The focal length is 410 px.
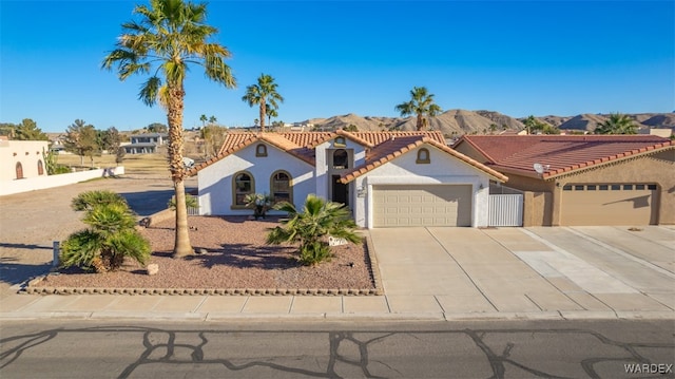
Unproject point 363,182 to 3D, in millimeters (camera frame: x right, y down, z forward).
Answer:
(1174, -335, 18812)

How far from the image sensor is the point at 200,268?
12820 millimetres

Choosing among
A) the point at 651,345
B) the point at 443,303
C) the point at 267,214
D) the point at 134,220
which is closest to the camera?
the point at 651,345

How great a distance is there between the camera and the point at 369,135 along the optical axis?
29.2 m

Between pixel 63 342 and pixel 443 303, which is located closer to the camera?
pixel 63 342

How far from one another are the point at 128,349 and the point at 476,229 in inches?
576

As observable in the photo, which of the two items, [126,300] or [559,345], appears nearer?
[559,345]

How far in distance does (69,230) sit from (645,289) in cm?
2326

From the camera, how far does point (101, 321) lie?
9.50 meters

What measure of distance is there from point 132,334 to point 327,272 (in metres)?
5.40

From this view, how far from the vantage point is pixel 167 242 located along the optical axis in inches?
646

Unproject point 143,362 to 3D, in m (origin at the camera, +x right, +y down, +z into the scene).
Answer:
(-3.60, 3.22, 7.71)

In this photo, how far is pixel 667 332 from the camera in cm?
880

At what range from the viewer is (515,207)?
62.1 ft

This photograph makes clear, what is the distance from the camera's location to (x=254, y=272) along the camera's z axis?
12414mm

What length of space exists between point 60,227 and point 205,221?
24.4 ft

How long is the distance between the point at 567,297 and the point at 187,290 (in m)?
9.91

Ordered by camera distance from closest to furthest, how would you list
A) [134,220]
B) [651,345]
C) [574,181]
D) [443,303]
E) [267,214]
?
1. [651,345]
2. [443,303]
3. [134,220]
4. [574,181]
5. [267,214]

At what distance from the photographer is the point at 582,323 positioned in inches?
364

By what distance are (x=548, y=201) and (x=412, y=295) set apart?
36.5ft

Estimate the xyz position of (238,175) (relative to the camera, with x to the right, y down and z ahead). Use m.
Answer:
(-5.35, -0.74, 22.48)

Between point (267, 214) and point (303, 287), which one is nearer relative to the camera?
point (303, 287)

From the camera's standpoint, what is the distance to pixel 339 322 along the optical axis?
9.41 m
